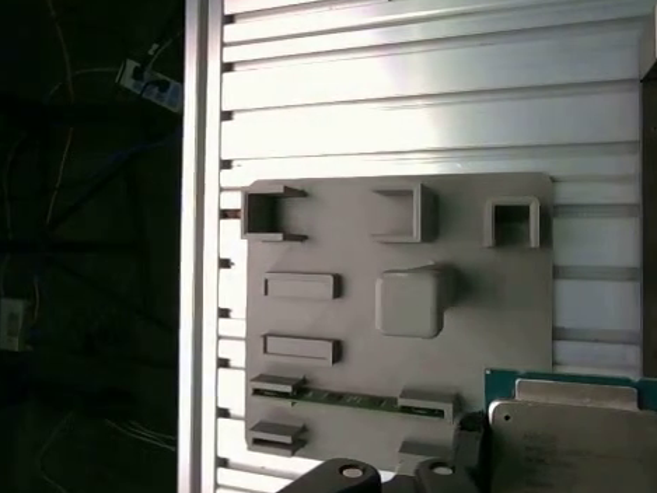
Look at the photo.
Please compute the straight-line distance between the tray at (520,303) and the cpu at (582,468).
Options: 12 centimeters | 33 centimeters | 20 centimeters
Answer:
20 centimeters
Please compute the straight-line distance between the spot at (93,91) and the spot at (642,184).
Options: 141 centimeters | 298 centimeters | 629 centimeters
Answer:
141 centimeters
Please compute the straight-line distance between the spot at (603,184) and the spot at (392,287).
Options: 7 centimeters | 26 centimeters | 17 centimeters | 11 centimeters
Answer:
17 centimeters
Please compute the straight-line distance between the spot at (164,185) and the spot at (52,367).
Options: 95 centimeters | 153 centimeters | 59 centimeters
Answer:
59 centimeters
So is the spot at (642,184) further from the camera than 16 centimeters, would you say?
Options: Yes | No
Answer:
Yes
